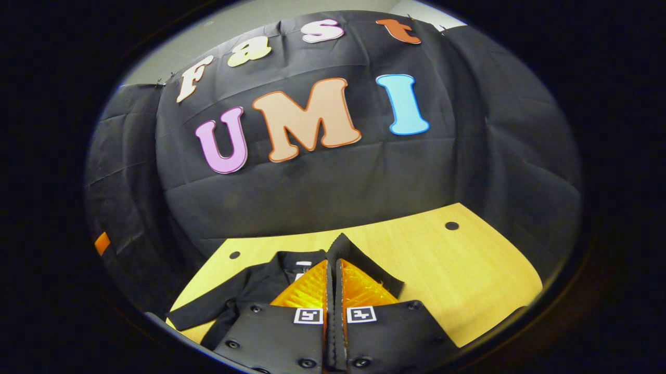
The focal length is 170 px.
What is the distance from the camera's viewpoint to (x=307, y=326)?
55mm

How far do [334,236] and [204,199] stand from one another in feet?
2.169

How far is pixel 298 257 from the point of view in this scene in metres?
0.531

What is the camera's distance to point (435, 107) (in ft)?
1.608

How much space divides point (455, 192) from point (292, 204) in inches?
29.16

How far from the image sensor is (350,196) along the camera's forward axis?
0.680m

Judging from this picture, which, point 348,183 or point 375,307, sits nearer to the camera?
point 375,307

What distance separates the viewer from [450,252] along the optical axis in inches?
15.14

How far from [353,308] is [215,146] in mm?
804

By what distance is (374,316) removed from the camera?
0.061m

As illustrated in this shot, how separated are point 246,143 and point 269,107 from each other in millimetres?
188

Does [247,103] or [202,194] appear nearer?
[247,103]

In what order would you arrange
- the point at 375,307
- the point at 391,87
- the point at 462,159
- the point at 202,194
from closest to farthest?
the point at 375,307, the point at 391,87, the point at 462,159, the point at 202,194

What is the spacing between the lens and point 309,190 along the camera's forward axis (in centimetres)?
67.6

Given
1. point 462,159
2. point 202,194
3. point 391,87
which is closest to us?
point 391,87

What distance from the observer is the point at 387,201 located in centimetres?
68.0

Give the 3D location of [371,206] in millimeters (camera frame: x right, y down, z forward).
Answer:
(175, 13, 694)

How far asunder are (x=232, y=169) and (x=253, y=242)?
0.372m

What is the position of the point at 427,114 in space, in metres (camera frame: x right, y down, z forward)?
(0.390, -0.403, 0.509)

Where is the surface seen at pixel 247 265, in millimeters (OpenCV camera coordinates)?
(-290, 252, 527)

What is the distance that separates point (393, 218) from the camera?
0.706 m

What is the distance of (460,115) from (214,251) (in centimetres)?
150.7

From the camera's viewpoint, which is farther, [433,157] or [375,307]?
[433,157]
